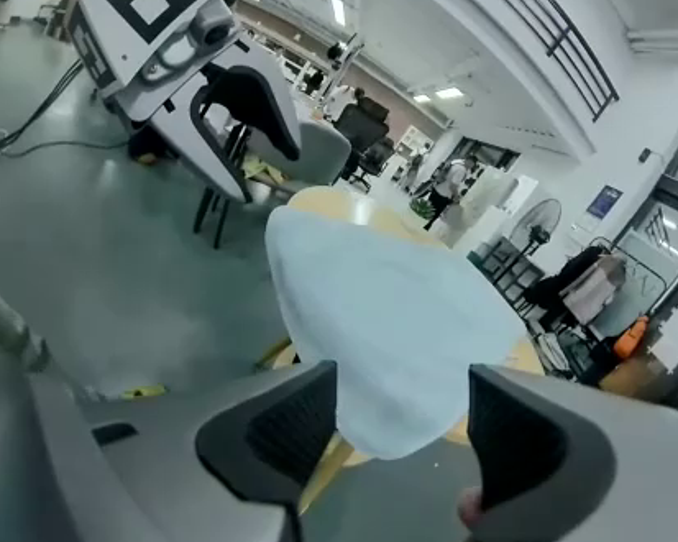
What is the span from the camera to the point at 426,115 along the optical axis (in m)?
5.01

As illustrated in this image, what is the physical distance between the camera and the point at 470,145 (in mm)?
4690

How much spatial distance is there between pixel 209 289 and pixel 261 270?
315mm

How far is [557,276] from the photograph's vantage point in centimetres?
208.0

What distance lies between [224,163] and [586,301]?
308.8 centimetres

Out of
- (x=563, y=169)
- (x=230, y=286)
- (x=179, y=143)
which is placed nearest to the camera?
(x=179, y=143)

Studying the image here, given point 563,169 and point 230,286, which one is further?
point 563,169

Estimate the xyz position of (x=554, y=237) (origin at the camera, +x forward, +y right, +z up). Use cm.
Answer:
(244.7, 278.3, 39.5)

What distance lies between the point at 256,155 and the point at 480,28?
2.78m

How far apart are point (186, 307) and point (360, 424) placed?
1008mm

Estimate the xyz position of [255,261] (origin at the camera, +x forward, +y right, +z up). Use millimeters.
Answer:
(1363, -454, 44)

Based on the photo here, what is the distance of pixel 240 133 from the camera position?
109.3 centimetres

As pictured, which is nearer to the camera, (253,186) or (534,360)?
(534,360)

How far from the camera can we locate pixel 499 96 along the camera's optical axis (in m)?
2.88

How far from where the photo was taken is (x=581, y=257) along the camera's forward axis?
1830 millimetres

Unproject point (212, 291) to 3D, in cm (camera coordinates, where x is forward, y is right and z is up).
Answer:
(109.4, -55.9, -9.5)

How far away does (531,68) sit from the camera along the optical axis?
5.679 ft

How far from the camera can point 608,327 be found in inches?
67.05

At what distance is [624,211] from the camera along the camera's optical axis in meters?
1.58

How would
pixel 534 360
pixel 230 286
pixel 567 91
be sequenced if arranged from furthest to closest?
pixel 567 91, pixel 230 286, pixel 534 360

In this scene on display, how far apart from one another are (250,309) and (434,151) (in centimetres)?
551.5

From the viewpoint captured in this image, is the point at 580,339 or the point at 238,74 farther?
the point at 580,339

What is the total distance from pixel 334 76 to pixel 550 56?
280.2 centimetres
